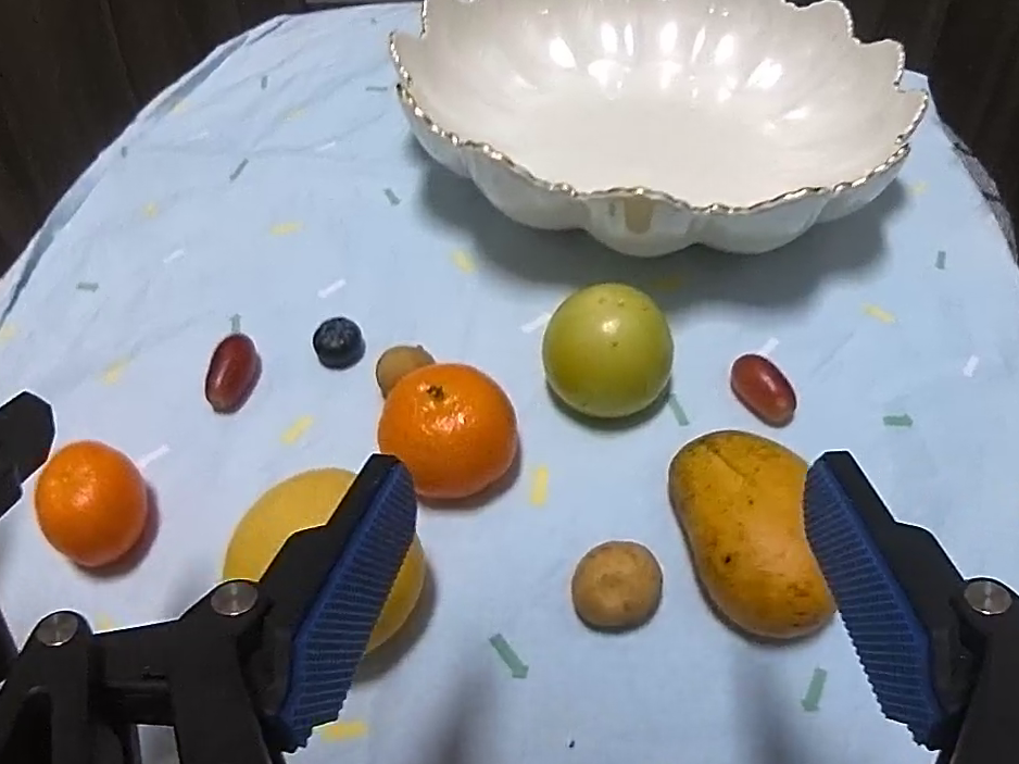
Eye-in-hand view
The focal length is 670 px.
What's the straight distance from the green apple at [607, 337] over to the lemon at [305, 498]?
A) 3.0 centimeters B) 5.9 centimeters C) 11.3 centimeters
C) 11.3 centimeters

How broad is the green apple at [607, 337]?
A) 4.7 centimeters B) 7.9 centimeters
A) 4.7 centimeters

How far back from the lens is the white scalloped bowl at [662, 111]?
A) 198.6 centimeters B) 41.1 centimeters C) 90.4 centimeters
B) 41.1 centimeters

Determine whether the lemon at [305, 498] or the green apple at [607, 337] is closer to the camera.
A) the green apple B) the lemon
B) the lemon

